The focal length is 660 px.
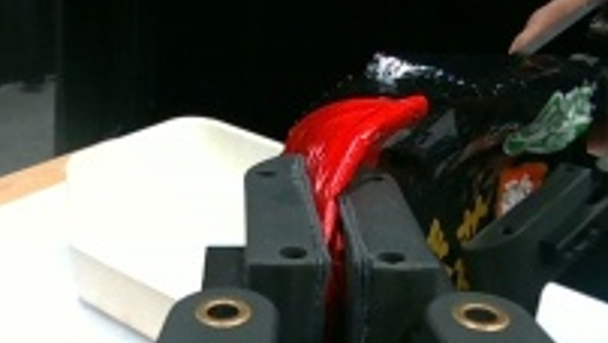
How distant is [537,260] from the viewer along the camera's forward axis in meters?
0.163

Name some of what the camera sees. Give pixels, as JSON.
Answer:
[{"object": "red film", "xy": [344, 151]}]

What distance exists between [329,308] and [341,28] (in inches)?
46.07

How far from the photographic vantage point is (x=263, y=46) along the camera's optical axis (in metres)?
1.342

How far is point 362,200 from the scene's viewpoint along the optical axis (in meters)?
0.100

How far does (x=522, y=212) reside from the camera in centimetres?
16.3

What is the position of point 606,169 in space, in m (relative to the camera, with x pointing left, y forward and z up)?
(-0.076, 0.169, 0.000)

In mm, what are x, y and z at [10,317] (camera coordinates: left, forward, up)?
(181, 387, -90)

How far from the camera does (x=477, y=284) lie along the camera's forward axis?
0.162 meters

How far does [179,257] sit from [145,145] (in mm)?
85

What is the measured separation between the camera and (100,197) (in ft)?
1.363

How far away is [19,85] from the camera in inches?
100.12

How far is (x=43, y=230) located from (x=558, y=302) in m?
0.391

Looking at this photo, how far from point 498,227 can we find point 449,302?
0.292 feet

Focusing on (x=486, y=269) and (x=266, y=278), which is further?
(x=486, y=269)

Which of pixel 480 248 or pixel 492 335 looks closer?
pixel 492 335

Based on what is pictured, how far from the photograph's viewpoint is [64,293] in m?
0.418

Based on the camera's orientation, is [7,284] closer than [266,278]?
No
